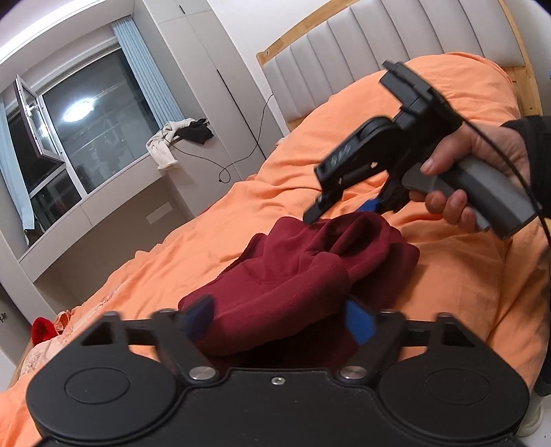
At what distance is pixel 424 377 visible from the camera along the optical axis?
5.5 cm

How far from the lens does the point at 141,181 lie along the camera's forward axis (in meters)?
1.625

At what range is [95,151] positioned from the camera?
201.0cm

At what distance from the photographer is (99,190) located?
1.459 m

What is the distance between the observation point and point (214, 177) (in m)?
1.912

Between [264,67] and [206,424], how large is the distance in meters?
1.825

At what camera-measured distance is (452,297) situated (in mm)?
169

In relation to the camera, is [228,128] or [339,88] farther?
[228,128]

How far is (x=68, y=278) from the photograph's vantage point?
1726mm

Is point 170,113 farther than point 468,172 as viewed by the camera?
Yes

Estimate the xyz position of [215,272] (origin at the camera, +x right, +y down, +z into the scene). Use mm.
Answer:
(-117, 61, 433)

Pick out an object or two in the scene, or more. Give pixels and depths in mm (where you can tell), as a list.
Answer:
- window ledge [113, 193]
- padded grey headboard [396, 44]: 787 mm
- orange bed cover [464, 292]: 167 mm
- dark red small garment [309, 275]

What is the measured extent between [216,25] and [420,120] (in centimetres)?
248.3

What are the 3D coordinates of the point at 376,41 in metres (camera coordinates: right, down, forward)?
(0.419, -0.872, 0.842)

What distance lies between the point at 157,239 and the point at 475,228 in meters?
2.436

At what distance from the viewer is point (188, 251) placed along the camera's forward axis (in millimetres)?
563

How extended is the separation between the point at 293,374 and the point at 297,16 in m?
1.925

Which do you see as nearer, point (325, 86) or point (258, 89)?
point (325, 86)
